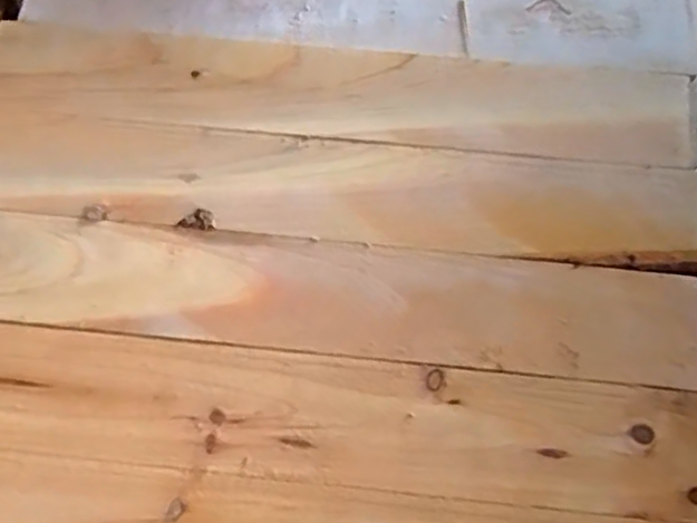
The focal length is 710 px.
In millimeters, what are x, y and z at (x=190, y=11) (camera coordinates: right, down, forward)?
(-114, -180, 512)

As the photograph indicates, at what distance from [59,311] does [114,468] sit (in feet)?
0.331

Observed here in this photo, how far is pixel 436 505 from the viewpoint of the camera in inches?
15.21

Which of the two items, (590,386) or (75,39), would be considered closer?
(590,386)

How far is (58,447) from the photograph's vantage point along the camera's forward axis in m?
0.403

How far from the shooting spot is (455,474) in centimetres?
39.1

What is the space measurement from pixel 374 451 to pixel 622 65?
0.305 meters

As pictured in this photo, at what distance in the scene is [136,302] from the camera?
433 millimetres

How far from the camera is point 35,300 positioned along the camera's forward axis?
43.7cm

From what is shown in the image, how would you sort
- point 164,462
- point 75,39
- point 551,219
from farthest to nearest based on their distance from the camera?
1. point 75,39
2. point 551,219
3. point 164,462

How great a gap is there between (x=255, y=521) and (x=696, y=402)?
0.831ft

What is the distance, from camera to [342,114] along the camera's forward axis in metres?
0.479

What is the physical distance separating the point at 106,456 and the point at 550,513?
0.799 feet

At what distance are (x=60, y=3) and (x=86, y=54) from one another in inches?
1.95

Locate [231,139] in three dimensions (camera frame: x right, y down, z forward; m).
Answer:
(-0.078, -0.082, 0.478)

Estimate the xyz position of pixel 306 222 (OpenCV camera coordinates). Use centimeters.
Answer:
(-2.7, -2.5, 45.2)

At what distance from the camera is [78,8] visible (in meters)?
0.508

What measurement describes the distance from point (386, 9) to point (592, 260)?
232 mm

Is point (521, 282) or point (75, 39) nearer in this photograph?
point (521, 282)

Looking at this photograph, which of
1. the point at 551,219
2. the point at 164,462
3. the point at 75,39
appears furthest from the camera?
the point at 75,39

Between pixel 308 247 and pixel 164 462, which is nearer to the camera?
pixel 164 462

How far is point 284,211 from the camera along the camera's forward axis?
17.95 inches

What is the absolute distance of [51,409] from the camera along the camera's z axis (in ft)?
1.350
